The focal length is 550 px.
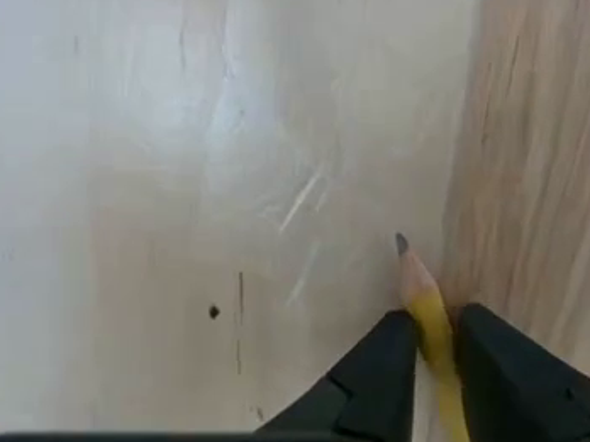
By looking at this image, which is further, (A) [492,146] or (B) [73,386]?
(B) [73,386]

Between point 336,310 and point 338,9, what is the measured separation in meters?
0.055

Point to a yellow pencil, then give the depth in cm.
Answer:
(419, 293), 9.7 cm

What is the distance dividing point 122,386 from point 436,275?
6.6 cm

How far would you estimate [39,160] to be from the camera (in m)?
0.110

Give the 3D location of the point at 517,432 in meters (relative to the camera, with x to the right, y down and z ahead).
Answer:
(0.029, 0.027, 0.066)

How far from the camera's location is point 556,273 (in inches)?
3.88

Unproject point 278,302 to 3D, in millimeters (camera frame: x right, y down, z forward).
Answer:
(-3, 16, 107)

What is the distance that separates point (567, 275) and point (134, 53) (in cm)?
8.9

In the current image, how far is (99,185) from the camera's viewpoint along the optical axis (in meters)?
0.109

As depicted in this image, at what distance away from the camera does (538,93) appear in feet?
0.308

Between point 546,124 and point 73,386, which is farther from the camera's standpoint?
point 73,386

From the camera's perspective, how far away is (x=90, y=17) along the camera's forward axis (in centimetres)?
10.4

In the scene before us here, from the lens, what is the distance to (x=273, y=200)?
0.104 m

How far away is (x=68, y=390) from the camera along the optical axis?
0.117 meters

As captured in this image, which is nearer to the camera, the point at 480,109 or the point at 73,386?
the point at 480,109

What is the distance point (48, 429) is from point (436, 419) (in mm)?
79

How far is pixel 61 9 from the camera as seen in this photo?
104mm
